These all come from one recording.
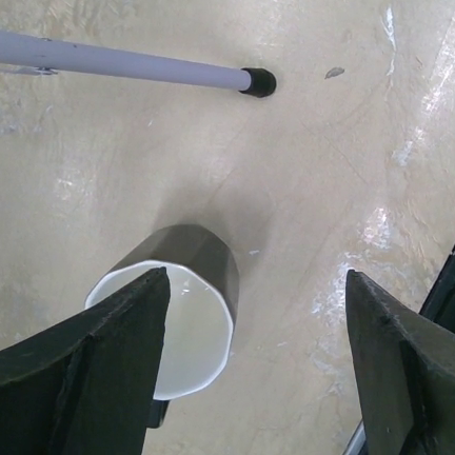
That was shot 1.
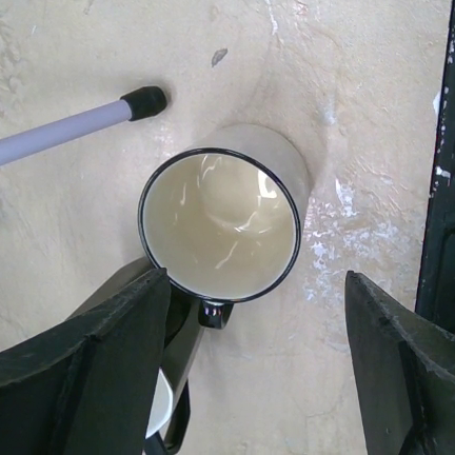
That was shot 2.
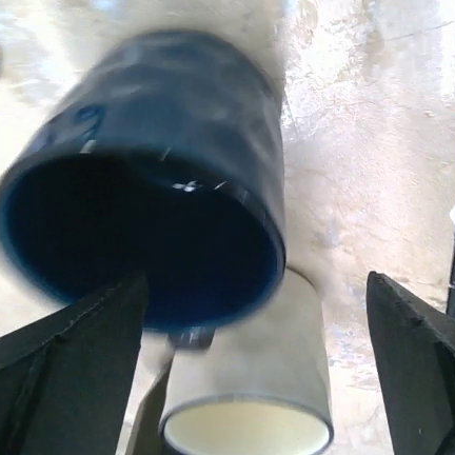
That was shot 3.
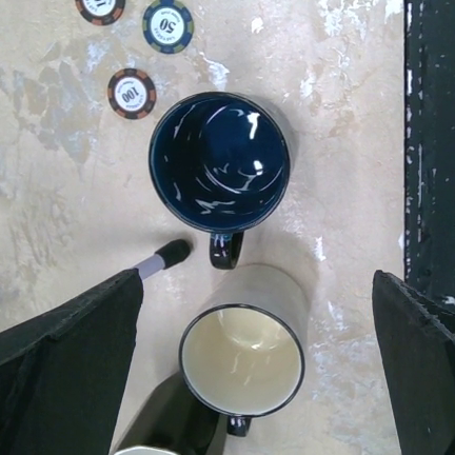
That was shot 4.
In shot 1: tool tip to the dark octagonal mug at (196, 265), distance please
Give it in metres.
0.106 meters.
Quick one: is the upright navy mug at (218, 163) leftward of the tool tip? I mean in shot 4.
Yes.
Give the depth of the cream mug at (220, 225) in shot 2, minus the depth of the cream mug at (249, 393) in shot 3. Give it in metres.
0.131 meters.
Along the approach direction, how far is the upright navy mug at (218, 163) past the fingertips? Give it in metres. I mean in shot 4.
0.186 meters.
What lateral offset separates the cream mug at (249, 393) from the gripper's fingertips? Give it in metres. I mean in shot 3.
0.006 meters left.
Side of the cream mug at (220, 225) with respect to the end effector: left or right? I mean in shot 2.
Left.
